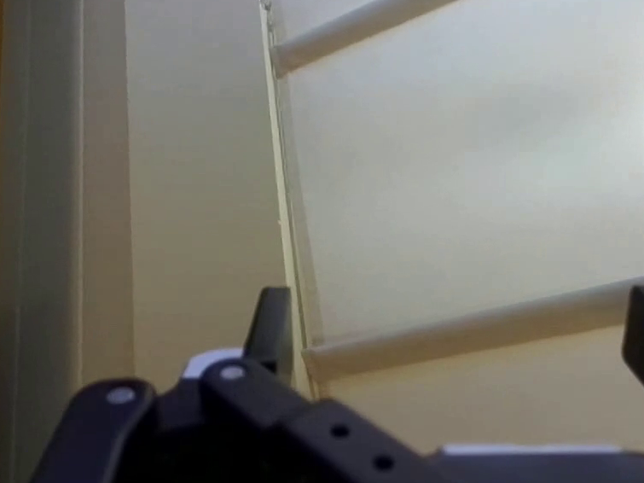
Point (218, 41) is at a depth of 0.514 m.
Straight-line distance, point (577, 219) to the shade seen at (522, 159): 0.050 m.
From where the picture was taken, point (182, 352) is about 0.467 m away.
